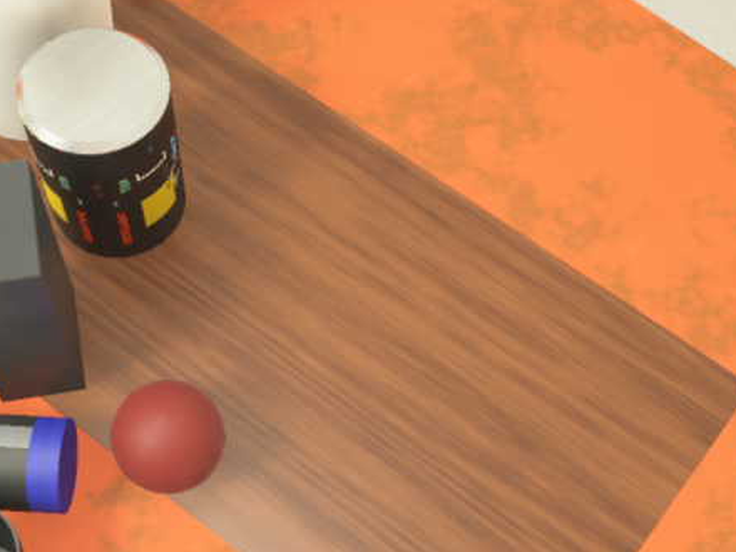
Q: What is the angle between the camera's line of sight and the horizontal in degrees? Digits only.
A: 62
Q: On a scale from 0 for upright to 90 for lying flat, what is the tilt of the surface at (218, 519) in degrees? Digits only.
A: 90
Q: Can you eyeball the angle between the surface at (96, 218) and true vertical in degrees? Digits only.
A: 0
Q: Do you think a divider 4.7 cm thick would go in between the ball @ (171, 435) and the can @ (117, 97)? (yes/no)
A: Yes
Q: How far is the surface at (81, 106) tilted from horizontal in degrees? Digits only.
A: 0
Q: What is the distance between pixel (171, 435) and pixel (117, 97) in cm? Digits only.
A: 16.3
